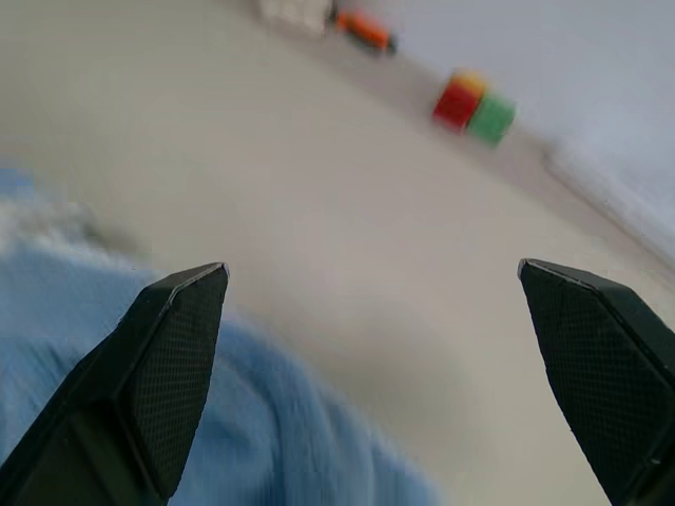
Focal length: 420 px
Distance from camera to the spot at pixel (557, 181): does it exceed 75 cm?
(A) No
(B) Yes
(A)
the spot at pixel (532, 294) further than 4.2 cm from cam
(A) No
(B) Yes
(B)
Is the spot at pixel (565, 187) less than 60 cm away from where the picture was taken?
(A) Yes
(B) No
(A)
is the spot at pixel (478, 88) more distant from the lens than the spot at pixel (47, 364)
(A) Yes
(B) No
(A)
